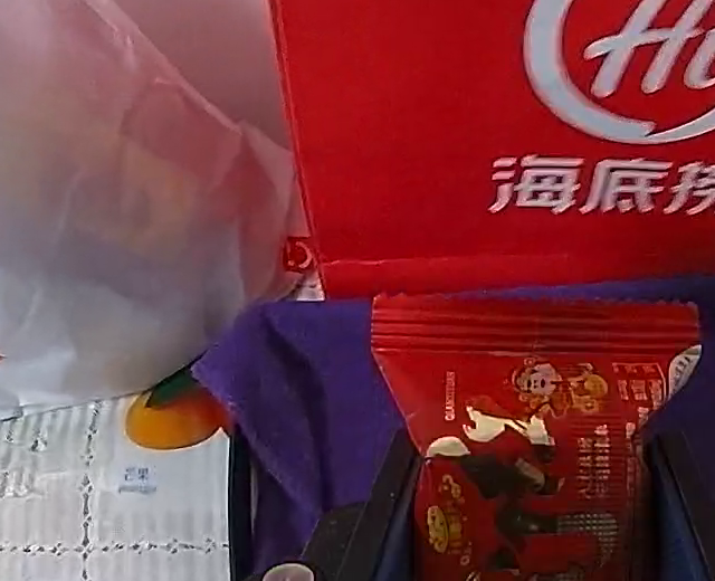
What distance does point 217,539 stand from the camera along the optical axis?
0.839 ft

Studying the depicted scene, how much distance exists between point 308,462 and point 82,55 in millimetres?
166

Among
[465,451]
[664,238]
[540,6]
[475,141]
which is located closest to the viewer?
[465,451]

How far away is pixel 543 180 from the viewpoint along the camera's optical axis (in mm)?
228

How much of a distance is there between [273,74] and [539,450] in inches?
10.75

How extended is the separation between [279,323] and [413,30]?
13.1 cm

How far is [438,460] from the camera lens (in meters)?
0.10

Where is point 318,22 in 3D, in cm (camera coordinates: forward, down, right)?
(17.7, -7.2, -1.3)

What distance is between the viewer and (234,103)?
13.24 inches

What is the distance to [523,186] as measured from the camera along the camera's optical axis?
0.23 meters

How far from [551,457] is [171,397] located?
0.748 feet

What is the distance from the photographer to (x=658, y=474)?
92 millimetres

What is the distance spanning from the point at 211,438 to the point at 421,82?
0.557 ft

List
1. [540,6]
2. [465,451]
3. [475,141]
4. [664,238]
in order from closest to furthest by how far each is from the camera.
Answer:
[465,451], [540,6], [475,141], [664,238]

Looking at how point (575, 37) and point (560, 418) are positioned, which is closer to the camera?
point (560, 418)

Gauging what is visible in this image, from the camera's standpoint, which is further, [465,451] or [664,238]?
[664,238]

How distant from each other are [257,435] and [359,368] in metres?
0.06

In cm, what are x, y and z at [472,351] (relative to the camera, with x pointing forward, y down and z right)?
(10.6, 1.0, 1.8)

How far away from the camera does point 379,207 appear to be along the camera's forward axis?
24.0 centimetres

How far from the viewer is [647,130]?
0.20 metres

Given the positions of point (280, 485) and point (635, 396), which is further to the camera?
point (280, 485)

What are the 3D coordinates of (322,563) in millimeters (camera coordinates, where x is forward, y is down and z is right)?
(84, 35, -6)

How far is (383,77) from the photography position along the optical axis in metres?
0.19
